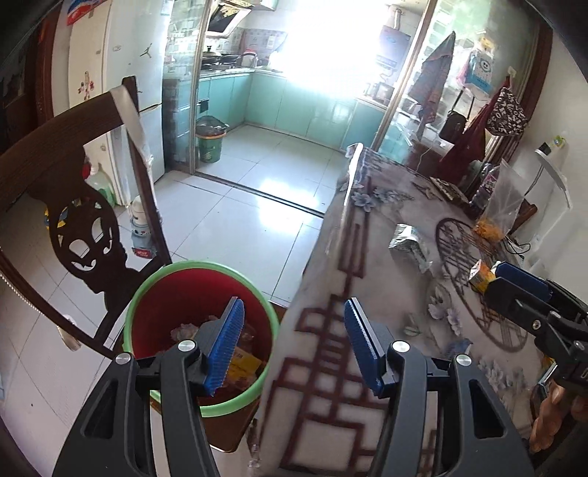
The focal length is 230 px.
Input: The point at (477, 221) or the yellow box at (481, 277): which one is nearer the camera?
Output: the yellow box at (481, 277)
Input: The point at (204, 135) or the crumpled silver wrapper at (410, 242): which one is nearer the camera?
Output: the crumpled silver wrapper at (410, 242)
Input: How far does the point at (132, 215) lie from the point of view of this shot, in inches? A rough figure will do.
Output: about 19 in
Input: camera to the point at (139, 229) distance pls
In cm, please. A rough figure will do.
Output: about 50 cm
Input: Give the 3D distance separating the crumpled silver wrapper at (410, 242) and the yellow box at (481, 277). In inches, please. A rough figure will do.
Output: about 8 in
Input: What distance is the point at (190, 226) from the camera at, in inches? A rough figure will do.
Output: about 50 in
